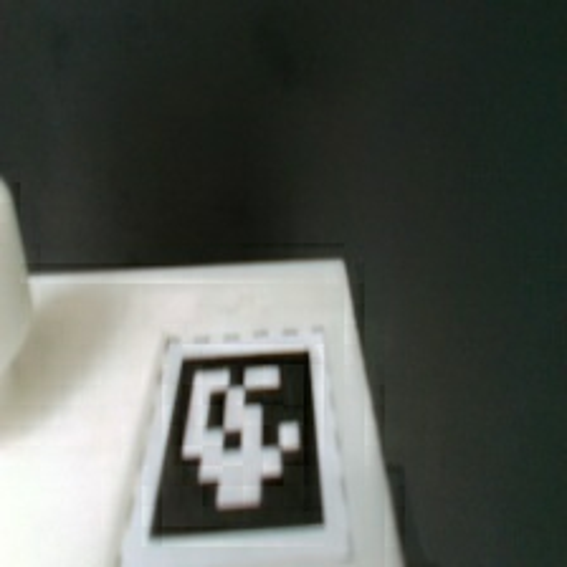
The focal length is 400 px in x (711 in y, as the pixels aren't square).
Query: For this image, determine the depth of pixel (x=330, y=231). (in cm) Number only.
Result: 13.7
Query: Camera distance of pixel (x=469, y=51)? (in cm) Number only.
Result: 12.4
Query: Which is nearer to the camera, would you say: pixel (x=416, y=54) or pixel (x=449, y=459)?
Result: pixel (x=416, y=54)
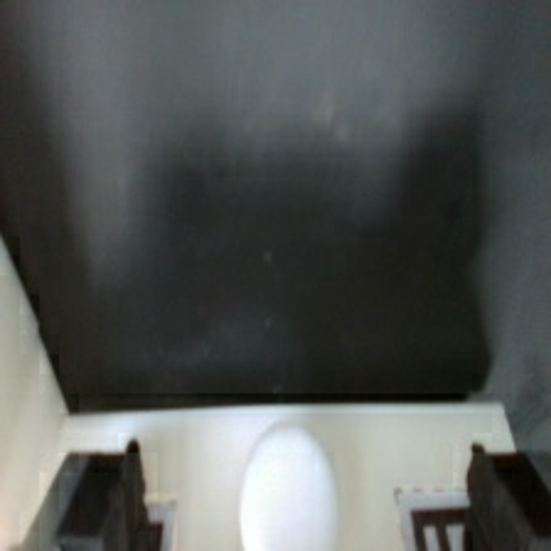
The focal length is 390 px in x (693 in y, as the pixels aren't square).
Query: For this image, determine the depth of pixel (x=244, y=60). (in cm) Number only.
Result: 6.7
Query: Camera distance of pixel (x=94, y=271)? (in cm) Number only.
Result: 8.5
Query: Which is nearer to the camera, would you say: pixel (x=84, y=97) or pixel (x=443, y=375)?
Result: pixel (x=84, y=97)
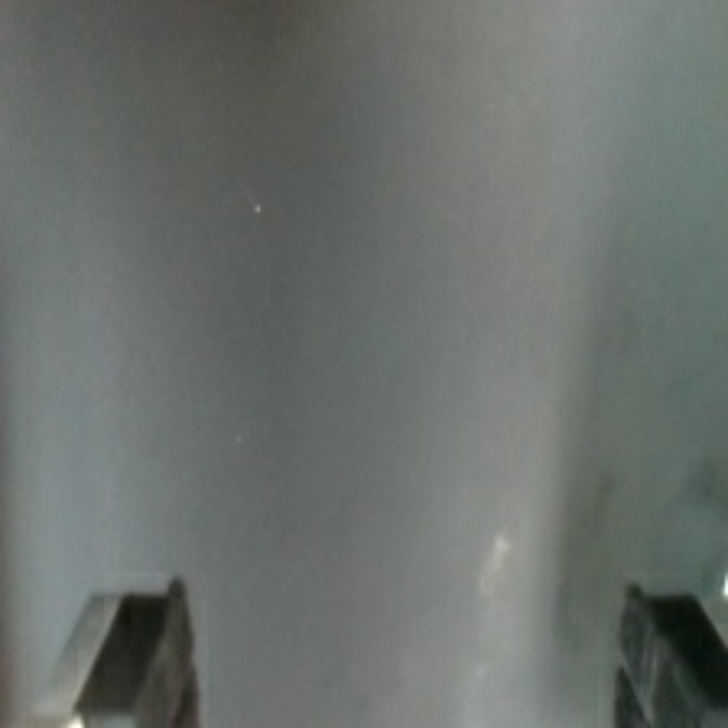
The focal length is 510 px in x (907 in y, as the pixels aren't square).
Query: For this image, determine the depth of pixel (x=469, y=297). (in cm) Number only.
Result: 14.0
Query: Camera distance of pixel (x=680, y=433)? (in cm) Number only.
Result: 17.6
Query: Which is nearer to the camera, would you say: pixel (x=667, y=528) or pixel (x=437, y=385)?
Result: pixel (x=437, y=385)
